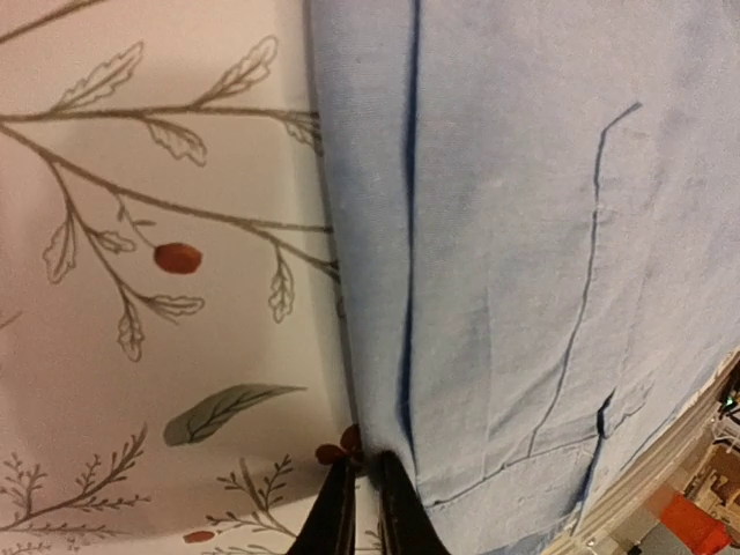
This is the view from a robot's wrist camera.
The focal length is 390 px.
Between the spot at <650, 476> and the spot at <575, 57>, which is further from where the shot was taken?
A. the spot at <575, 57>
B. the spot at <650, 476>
B
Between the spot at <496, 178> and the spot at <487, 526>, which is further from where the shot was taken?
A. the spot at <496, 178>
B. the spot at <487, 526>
B
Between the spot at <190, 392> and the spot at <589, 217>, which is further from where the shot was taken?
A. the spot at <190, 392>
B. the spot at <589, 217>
B
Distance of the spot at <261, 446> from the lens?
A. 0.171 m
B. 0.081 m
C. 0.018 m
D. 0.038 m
B
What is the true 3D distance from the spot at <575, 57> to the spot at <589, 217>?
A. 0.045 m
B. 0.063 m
A
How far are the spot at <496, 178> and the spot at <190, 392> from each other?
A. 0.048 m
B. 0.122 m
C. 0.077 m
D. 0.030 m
C
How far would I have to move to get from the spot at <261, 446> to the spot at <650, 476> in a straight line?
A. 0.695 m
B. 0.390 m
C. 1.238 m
B
